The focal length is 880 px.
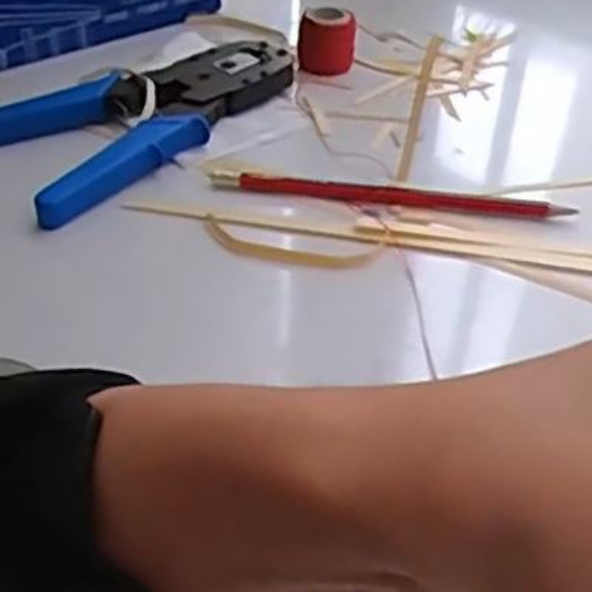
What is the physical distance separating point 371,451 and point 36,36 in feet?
1.559

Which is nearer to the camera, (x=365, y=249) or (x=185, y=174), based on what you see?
(x=365, y=249)

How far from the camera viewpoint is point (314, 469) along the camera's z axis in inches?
5.66

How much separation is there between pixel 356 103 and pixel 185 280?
0.181 meters

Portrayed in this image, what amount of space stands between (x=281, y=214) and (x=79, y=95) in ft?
0.488

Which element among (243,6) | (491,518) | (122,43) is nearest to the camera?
(491,518)

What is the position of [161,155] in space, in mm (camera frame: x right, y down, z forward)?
(-68, -71, 444)

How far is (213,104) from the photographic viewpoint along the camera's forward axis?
0.477m

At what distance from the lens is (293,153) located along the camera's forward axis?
1.549 ft

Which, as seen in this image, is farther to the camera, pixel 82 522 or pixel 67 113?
pixel 67 113

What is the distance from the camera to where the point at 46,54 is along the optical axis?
55.3cm

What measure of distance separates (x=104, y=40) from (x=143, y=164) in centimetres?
17.8

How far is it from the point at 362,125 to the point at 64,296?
198 mm

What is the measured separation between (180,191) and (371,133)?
0.117 meters

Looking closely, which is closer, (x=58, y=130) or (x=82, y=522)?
(x=82, y=522)

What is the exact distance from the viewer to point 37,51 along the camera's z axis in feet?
1.801

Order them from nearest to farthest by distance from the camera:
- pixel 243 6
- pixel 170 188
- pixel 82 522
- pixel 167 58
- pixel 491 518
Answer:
pixel 491 518 < pixel 82 522 < pixel 170 188 < pixel 167 58 < pixel 243 6

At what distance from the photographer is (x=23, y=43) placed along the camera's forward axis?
0.540 meters

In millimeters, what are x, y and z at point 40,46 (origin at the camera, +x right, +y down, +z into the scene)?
(-160, -156, 549)

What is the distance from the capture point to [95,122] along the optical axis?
479 mm

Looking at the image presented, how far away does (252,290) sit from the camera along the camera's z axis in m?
0.389

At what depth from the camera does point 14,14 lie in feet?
1.745

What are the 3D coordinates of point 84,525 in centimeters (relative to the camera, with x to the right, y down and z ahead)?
(-4.1, 4.5, 16.9)
